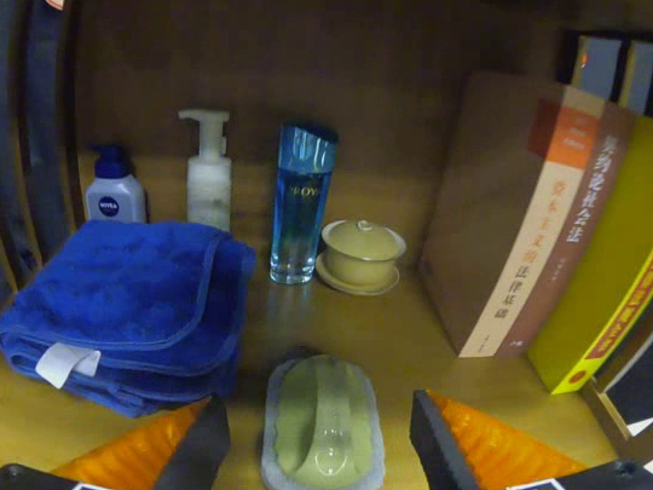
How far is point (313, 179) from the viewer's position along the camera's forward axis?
354mm

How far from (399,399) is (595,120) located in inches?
11.33

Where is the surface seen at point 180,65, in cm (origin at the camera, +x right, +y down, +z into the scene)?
(-14.5, -20.7, 34.0)

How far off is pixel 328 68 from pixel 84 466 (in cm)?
39.7

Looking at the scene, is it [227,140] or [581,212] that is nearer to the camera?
[581,212]

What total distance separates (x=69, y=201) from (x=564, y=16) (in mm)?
595

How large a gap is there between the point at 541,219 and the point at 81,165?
463 millimetres

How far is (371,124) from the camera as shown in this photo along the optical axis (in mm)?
394

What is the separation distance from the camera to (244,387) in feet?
0.913

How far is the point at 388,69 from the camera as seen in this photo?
0.362m

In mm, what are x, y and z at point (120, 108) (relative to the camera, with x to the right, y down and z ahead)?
(-217, -167, 355)

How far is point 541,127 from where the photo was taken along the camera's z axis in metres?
0.249

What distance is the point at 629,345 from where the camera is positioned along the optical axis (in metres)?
0.254

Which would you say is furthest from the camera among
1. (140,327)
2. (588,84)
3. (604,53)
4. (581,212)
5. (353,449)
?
(588,84)

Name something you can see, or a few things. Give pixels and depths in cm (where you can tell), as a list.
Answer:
- small blue-capped lotion bottle [114,186]: 35.7 cm
- saucer [362,282]: 39.5 cm
- folded blue towel [128,312]: 24.1 cm
- white pump bottle [208,168]: 36.4 cm
- tall clear blue bottle [300,201]
- frosted dish [323,430]: 19.5 cm

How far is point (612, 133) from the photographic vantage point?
23.1 cm

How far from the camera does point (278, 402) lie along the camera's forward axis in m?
0.241

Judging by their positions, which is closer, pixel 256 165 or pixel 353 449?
pixel 353 449
